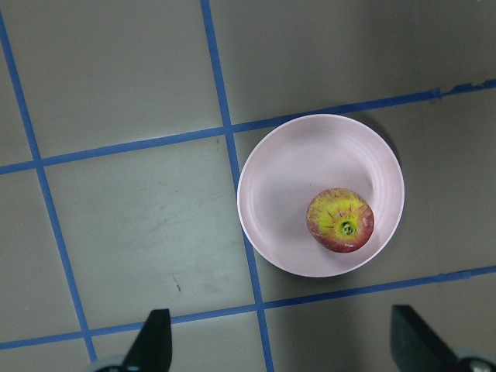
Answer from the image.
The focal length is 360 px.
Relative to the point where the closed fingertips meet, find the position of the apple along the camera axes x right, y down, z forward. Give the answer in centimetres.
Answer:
(8.3, -2.5, 22.4)
